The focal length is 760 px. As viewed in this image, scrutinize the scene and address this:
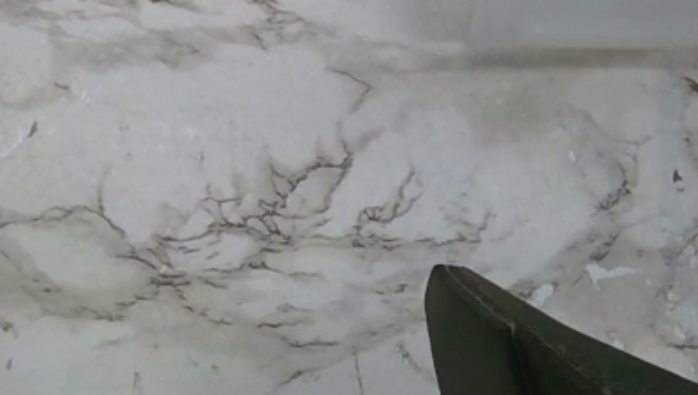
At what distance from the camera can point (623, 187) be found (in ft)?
0.976

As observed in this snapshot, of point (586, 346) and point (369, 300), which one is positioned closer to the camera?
point (586, 346)

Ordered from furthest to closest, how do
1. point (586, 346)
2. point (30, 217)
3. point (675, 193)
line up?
point (675, 193), point (30, 217), point (586, 346)

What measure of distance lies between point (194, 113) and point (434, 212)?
0.097 metres

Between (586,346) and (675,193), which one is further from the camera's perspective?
(675,193)

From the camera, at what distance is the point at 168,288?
11.03 inches

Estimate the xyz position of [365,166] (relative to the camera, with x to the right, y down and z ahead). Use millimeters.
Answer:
(5, -12, 288)

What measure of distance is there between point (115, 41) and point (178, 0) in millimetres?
29

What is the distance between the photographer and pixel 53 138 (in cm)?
27.7

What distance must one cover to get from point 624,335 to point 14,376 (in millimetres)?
227

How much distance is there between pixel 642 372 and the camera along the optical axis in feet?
0.320

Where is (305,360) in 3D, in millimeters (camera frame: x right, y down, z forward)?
(-17, 60, 284)

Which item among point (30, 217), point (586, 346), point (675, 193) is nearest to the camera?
point (586, 346)

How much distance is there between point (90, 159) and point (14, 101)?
37 mm

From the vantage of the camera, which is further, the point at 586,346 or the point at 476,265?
the point at 476,265

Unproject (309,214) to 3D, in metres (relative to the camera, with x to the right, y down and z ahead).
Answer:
(-0.016, 0.006, 0.286)

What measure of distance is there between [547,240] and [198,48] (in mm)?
148

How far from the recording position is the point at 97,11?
280 millimetres

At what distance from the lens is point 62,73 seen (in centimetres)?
27.8

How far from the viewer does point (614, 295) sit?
0.296m

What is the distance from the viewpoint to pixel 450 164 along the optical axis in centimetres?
29.1

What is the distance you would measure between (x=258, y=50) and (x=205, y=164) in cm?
4.8

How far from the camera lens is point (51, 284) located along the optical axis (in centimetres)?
27.6
